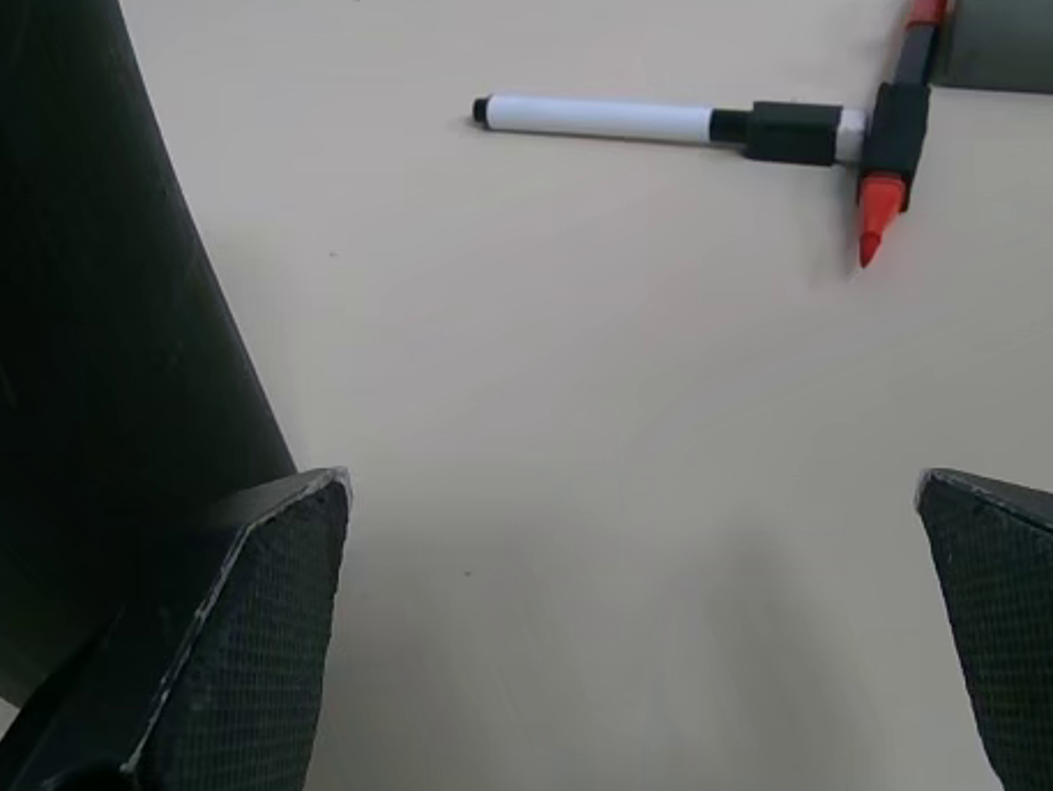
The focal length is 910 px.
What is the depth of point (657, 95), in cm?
25.5
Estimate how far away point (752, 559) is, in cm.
14.9
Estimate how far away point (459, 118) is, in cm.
25.9
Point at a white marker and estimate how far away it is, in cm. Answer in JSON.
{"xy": [773, 132], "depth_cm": 22.7}
